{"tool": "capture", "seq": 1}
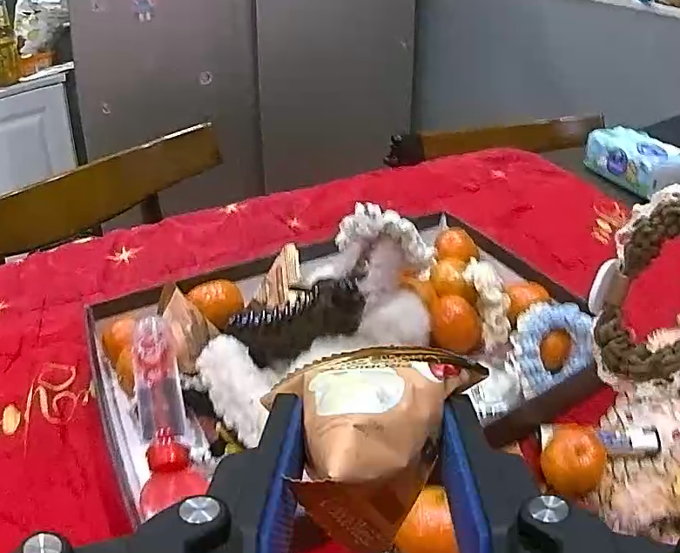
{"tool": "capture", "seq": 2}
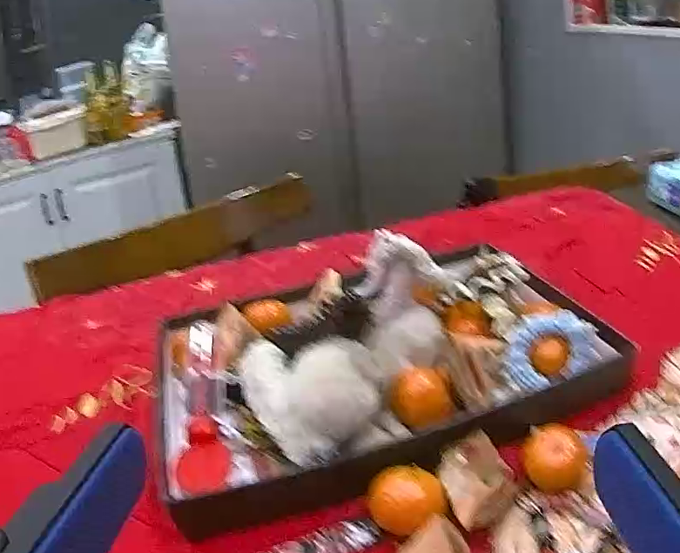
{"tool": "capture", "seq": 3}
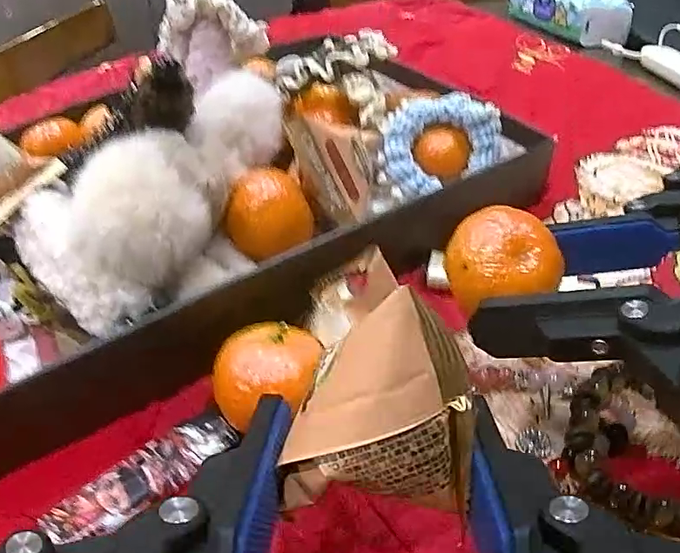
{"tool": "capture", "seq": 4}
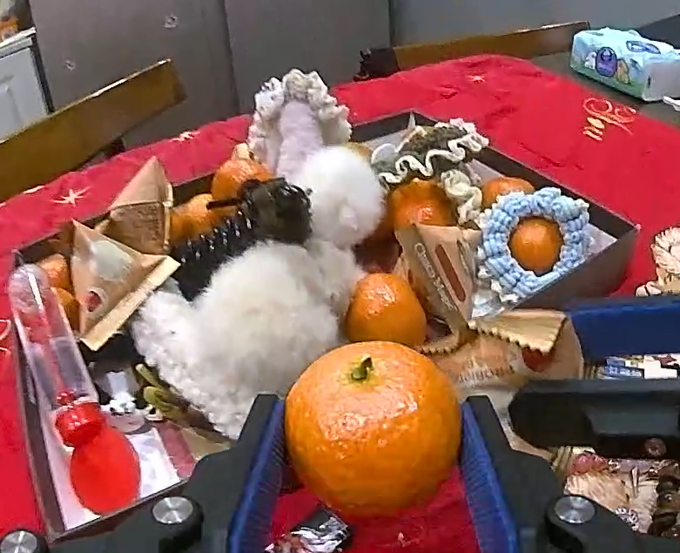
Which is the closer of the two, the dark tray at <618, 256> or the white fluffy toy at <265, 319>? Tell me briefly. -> The white fluffy toy, by the look of it.
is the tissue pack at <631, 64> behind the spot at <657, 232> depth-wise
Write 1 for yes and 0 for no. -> 1
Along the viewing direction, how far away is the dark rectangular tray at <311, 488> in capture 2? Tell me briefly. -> Close to 28.0 cm.
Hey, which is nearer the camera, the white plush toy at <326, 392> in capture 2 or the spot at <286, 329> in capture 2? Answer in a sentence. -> The white plush toy at <326, 392> in capture 2 is closest.
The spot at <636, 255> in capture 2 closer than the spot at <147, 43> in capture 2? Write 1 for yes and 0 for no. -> 1
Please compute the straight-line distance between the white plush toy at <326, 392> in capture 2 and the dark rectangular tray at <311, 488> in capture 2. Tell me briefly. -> About 5.5 cm.
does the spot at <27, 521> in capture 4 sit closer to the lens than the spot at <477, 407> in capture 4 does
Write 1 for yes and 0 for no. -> 0
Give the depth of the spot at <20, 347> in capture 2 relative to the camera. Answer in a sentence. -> It's roughly 50.1 cm from the lens.
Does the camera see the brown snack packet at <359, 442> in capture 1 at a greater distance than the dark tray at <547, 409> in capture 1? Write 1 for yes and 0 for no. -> 0
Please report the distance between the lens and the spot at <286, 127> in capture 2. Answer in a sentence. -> The depth is 131.9 cm.
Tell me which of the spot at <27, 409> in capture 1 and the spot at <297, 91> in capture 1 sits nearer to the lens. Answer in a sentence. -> Pretty sure it's the spot at <27, 409> in capture 1.
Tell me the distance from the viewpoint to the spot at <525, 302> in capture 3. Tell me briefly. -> 13.7 cm or so.
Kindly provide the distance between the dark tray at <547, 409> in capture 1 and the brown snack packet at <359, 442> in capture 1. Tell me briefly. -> Close to 23.4 cm.
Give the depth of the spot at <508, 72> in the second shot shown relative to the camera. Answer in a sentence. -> That's 145.1 cm.
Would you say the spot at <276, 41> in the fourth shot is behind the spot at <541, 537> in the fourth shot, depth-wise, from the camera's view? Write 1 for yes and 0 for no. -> 1
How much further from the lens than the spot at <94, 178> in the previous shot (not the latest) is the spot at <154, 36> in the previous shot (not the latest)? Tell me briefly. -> Roughly 95.6 cm.
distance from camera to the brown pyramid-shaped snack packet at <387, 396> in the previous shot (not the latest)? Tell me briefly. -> About 9.4 cm.
